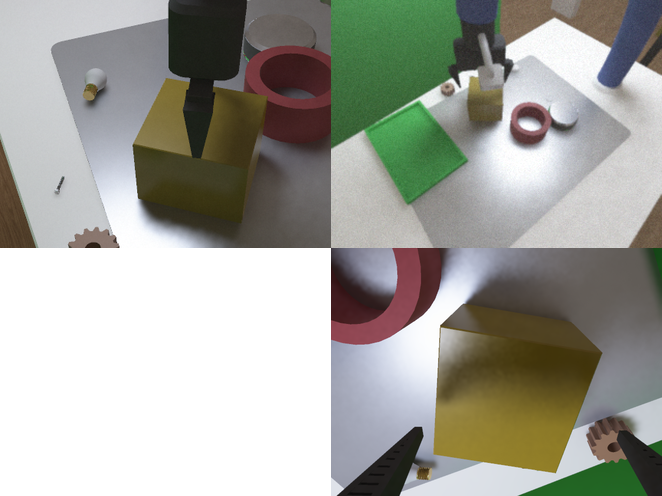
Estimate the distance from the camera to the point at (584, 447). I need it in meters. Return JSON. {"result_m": 0.262}
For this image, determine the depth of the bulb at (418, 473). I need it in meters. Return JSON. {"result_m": 0.265}
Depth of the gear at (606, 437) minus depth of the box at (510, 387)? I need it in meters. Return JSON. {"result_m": 0.083}
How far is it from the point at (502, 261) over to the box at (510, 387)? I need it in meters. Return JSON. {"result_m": 0.103}
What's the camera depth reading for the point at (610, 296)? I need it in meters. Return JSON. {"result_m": 0.188}
